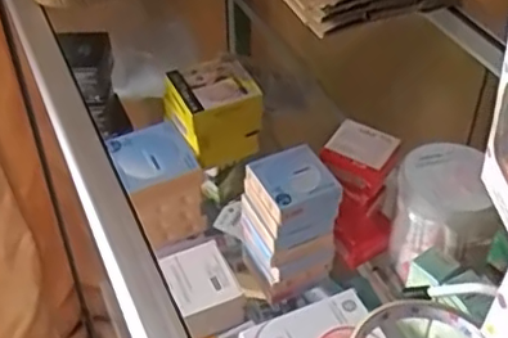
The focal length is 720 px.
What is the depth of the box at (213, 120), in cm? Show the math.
Opposite edges: (220, 57), (220, 169)
Physical size ≈ 12.7 cm
Apparent size = 169 - 57 = 112 px
Depth = focal length * physical size / apparent size = 720 * 12.7 / 112 = 81.6 cm
